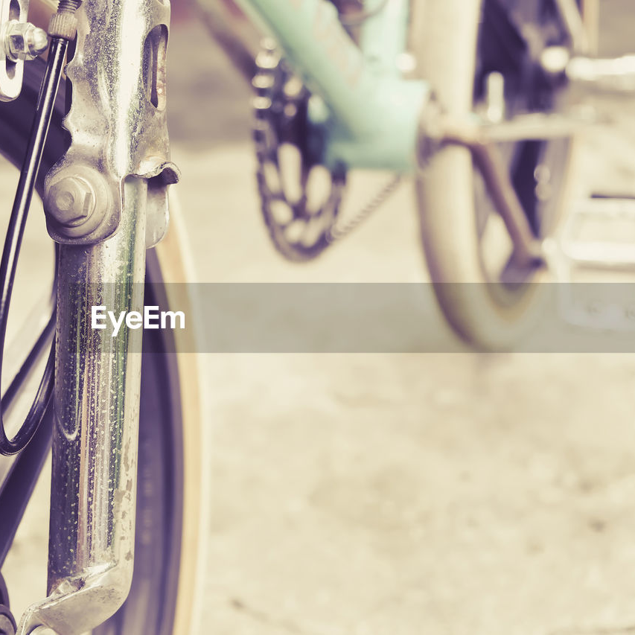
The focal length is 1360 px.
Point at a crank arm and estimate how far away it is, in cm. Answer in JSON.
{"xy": [493, 180], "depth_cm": 91.6}
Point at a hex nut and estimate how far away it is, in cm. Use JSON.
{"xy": [76, 200], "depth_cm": 47.5}
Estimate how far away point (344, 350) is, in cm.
107.9
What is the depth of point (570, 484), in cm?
87.2
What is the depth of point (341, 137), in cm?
86.5
